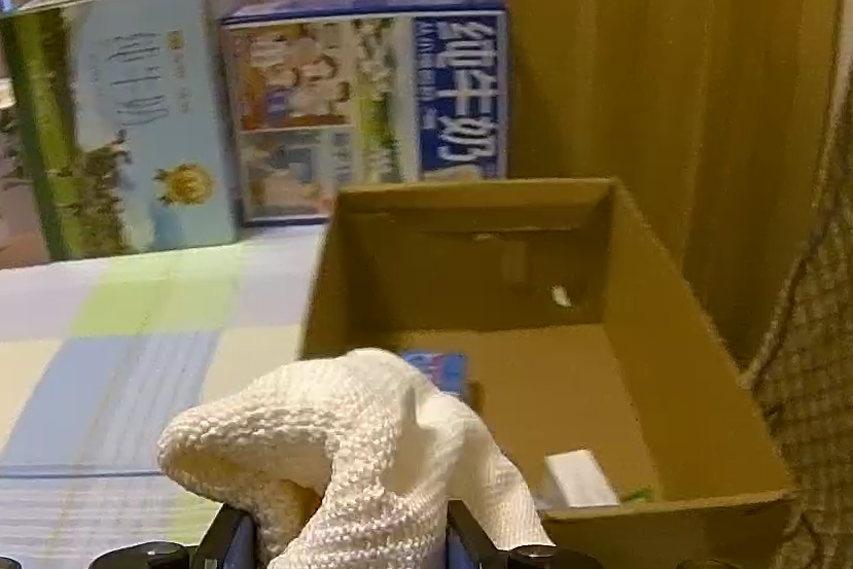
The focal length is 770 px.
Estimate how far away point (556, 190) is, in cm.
54.8
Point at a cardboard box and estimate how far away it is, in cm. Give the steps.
Pixel: (349, 92)
Opposite edges: (234, 117), (507, 94)
Size in pixels = sqrt((507 - 234)^2 + (117 - 94)^2) = 274 px
Actual size ≈ 27.5 cm
Depth = focal length * actual size / size in pixels = 770 * 27.5 / 274 = 77.3 cm
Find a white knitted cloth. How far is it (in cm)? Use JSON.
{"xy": [349, 458], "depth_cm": 11.9}
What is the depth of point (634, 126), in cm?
85.7
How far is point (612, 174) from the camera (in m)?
0.890
